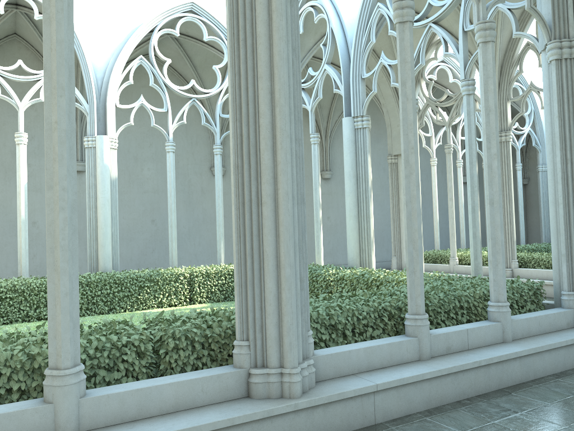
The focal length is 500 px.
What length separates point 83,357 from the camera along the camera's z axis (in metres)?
3.79

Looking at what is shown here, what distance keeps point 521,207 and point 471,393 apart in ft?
53.4

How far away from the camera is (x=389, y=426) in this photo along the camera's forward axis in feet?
13.9

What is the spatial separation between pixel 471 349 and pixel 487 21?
3.73 m

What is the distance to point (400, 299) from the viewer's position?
5547 mm

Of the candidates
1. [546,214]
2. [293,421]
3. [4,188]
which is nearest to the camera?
[293,421]

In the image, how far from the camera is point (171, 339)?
415cm

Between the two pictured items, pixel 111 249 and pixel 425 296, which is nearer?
pixel 425 296

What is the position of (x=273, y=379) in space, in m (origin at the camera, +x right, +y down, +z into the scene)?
(-0.11, 1.32, 4.00)

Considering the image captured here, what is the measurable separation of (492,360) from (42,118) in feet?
47.1

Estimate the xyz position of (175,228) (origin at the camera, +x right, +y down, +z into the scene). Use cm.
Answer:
(-281, 32, 1251)

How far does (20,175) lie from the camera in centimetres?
1082

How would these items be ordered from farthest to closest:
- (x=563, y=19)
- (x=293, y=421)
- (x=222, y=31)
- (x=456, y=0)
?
(x=222, y=31)
(x=456, y=0)
(x=563, y=19)
(x=293, y=421)

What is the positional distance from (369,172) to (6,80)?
11.2 m

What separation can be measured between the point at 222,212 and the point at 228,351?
29.2ft

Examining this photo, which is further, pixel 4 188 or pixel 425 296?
pixel 4 188

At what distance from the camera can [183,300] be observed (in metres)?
11.4

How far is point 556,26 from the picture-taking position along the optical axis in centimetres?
654

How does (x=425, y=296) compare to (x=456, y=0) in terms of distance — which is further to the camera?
(x=456, y=0)

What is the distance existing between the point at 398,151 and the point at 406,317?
11.4 meters

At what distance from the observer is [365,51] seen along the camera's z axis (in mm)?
10249

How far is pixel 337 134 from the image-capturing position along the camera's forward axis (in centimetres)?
2030

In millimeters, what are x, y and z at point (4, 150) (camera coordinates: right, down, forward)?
(-8171, -1874, 14392)
